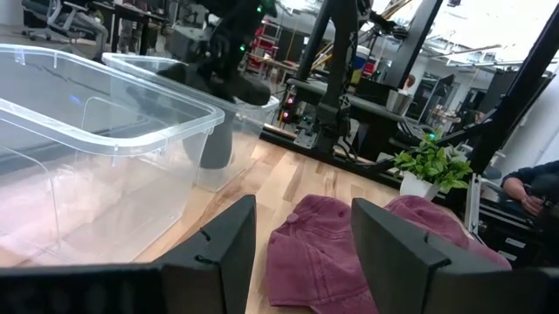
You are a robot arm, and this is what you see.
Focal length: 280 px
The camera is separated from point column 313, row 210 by eighteen inches.
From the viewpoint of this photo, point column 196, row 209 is fifteen inches away.
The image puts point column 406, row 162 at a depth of twenty-nine inches.
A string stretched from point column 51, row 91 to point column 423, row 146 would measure thirty-one inches.
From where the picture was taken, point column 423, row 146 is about twenty-nine inches away.
